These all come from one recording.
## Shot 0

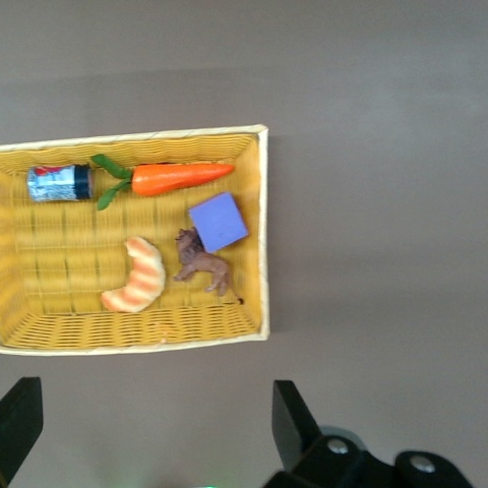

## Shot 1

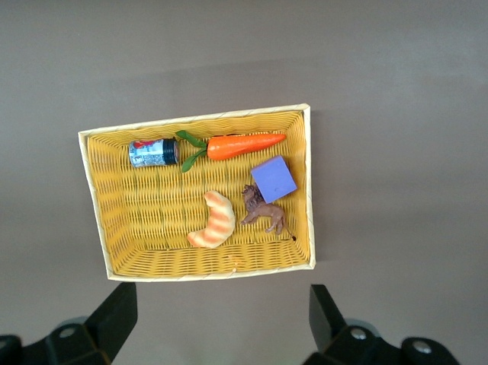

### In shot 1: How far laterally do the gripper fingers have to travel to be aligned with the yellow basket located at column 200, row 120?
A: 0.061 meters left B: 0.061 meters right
A

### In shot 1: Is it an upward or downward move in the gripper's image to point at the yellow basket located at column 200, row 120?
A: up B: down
A

